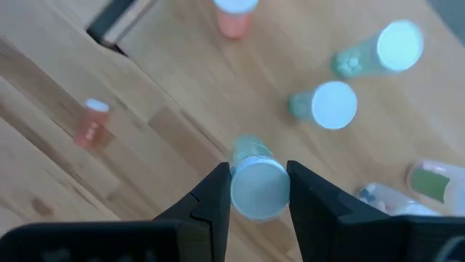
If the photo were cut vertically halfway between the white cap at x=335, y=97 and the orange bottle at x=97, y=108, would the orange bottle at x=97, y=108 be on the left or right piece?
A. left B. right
A.

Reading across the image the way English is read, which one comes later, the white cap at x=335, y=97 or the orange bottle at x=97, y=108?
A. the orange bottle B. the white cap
B.

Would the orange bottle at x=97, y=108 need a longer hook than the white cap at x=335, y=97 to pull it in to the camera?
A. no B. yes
B.

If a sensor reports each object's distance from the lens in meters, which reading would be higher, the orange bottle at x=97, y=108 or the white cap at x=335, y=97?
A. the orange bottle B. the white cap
A.

